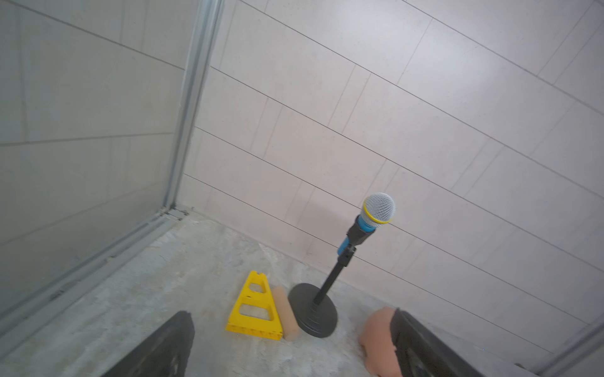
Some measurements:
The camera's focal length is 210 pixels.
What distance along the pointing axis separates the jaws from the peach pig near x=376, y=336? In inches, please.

6.5 inches

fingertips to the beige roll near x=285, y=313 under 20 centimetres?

no

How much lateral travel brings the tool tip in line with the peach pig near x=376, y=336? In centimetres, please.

right: 14.8 centimetres

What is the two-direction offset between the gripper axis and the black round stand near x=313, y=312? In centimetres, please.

right: 4.0 centimetres and down: 28.6 centimetres

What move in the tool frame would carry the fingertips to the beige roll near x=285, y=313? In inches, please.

left: 0.5 inches, down: 10.1 inches and forward: 7.4 inches

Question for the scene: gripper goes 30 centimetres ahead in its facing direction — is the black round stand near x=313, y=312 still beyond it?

no

